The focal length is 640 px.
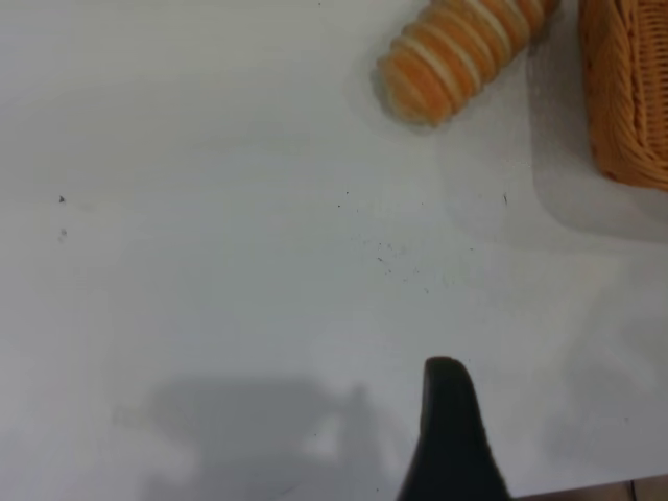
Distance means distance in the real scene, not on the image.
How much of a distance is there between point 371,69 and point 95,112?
0.175m

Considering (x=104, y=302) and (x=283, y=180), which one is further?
(x=283, y=180)

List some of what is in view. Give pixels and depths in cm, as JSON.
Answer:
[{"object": "bread", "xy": [458, 52], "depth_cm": 38.6}]

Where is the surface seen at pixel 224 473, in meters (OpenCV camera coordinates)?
(-0.065, 0.121, 0.360)

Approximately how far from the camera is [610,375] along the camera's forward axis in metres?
0.399

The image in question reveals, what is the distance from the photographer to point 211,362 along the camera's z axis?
372 millimetres

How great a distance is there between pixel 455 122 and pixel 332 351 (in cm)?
17.0

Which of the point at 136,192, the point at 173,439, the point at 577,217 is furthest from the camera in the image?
the point at 577,217

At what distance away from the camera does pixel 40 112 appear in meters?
0.389

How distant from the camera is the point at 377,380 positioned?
1.249 feet

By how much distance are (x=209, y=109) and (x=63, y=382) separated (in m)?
0.183

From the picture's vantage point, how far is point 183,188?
39.0 centimetres

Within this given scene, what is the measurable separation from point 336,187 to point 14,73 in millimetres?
207

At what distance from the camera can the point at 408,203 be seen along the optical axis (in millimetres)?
406

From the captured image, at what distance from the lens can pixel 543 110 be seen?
43.0 centimetres

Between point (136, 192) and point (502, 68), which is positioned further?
point (502, 68)

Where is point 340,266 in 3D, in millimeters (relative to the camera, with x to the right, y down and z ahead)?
(0, 5, 392)

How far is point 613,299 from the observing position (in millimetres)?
409
